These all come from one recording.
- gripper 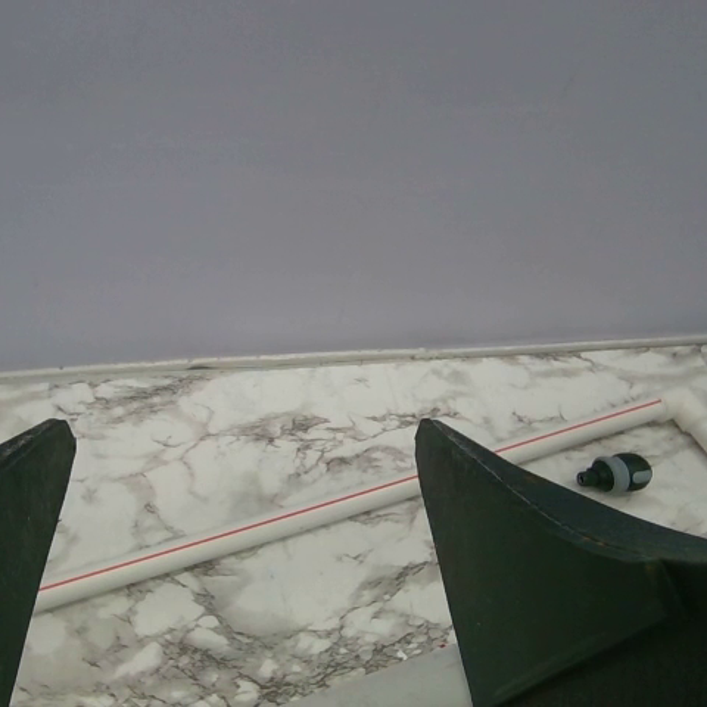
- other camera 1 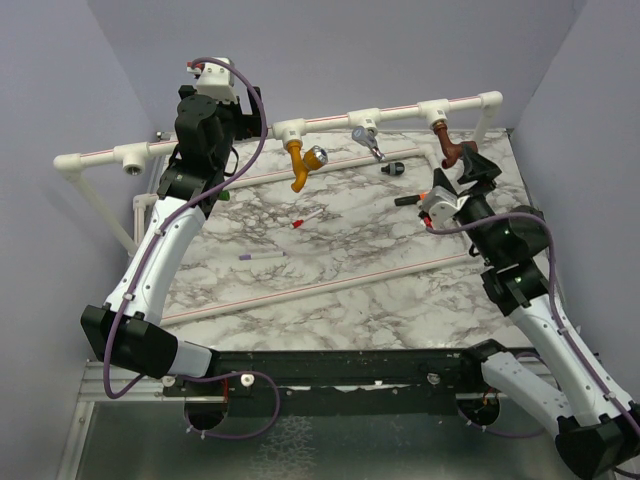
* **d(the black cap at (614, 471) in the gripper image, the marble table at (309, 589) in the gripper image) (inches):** 12.4
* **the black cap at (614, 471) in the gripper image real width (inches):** 1.5
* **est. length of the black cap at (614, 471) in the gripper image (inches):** 2.7
